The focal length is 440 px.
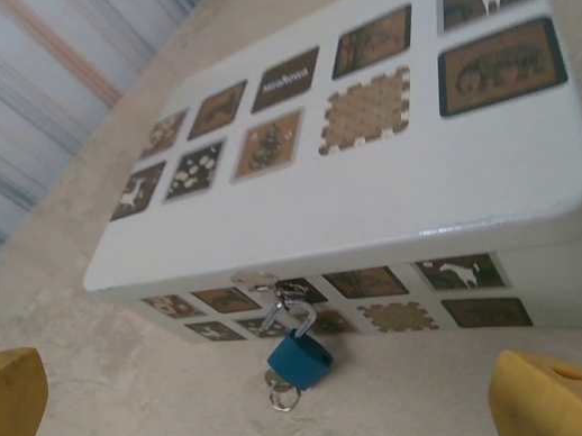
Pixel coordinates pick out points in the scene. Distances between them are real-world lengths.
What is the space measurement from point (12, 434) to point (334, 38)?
22.1cm

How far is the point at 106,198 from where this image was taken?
20.07 inches

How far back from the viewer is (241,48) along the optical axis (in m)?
0.533

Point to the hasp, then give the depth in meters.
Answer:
(257, 279), 0.184 meters

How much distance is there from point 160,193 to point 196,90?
0.311ft

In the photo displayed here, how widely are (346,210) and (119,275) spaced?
0.432 ft

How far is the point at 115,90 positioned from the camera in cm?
75.6

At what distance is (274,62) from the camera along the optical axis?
0.859 feet

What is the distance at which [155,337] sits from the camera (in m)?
0.317

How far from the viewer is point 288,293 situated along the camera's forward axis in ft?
0.642

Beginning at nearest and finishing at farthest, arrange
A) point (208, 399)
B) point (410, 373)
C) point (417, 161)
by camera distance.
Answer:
point (417, 161) → point (410, 373) → point (208, 399)

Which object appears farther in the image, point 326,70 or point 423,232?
point 326,70

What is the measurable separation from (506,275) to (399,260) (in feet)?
0.122

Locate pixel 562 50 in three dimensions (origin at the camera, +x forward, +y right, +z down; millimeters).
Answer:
(151, 90, -56)

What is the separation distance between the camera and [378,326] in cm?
21.4

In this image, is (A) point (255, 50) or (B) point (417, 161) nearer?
(B) point (417, 161)

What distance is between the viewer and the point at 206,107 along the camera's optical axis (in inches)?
11.12

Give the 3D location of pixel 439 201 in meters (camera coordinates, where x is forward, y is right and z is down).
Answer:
(0.142, 0.047, -0.005)
